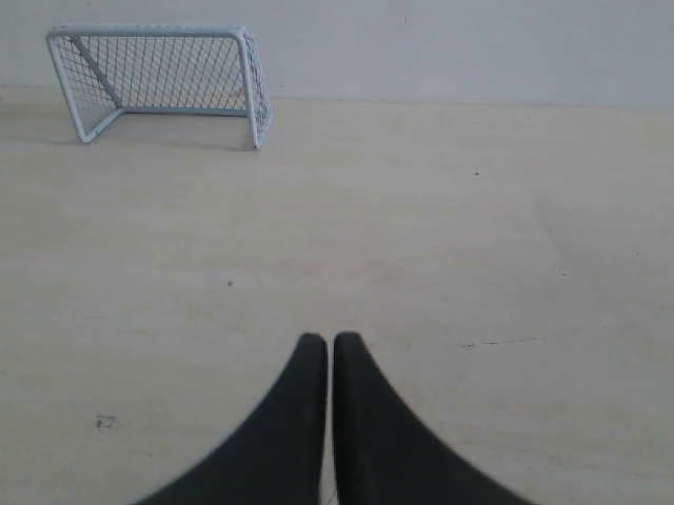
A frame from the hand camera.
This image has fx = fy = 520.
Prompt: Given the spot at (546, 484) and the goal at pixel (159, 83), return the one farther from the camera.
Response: goal at pixel (159, 83)

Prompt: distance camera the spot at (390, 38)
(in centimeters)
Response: 61.8

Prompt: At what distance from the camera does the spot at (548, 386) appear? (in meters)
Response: 0.314

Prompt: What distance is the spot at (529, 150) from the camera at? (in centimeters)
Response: 55.4

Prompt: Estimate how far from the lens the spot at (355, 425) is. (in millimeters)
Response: 79

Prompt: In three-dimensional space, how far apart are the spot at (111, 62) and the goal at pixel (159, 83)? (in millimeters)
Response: 62

